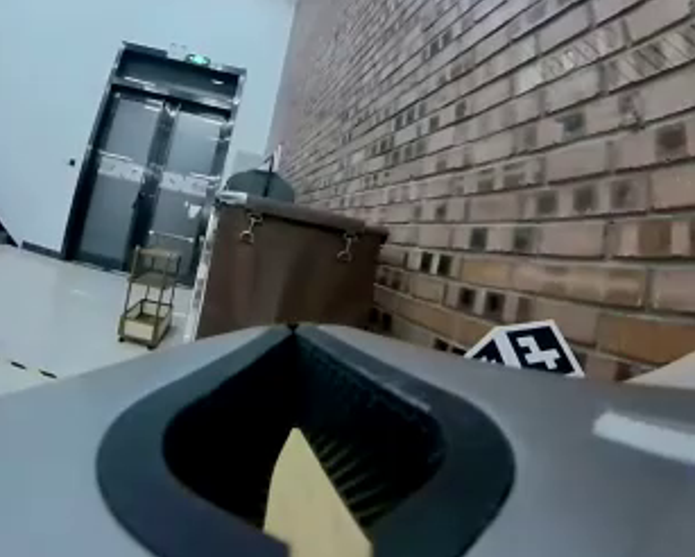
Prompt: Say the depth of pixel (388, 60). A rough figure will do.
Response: The camera is 110 centimetres from pixel (388, 60).

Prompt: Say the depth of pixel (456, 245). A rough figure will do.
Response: The camera is 76 centimetres from pixel (456, 245).

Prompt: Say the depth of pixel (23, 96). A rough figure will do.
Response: The camera is 266 centimetres from pixel (23, 96).

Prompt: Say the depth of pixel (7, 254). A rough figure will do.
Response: The camera is 278 centimetres from pixel (7, 254).

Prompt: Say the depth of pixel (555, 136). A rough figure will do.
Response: The camera is 52 centimetres from pixel (555, 136).

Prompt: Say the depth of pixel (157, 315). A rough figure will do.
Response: The camera is 231 centimetres from pixel (157, 315).

